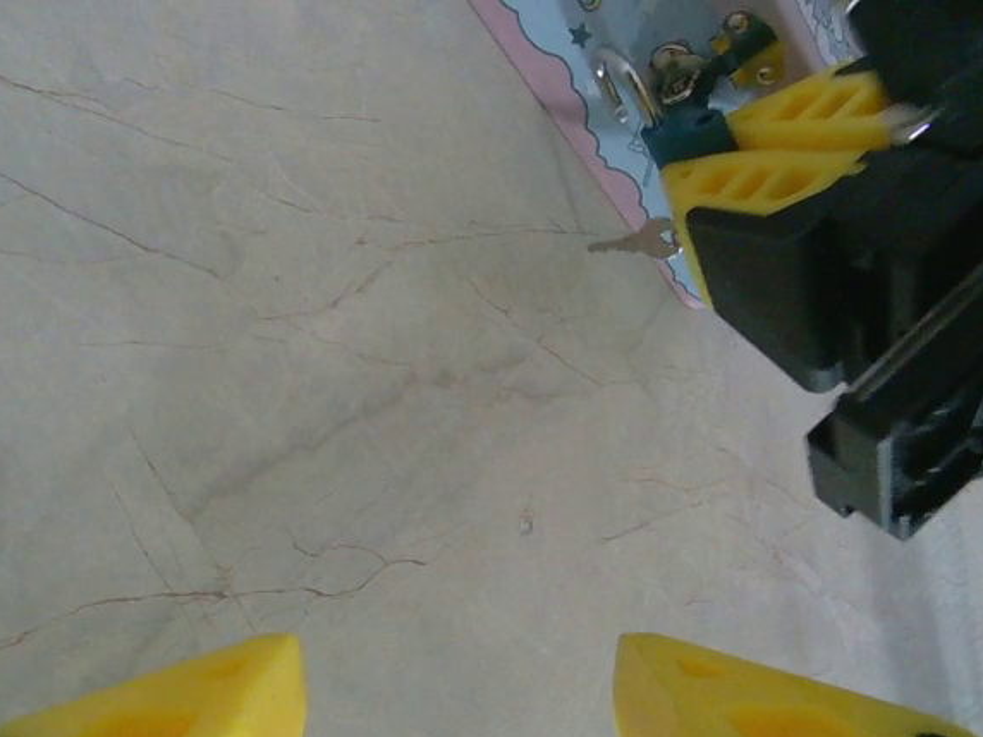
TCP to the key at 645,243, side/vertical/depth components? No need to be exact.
69 millimetres to the right, 21 millimetres up, 178 millimetres forward.
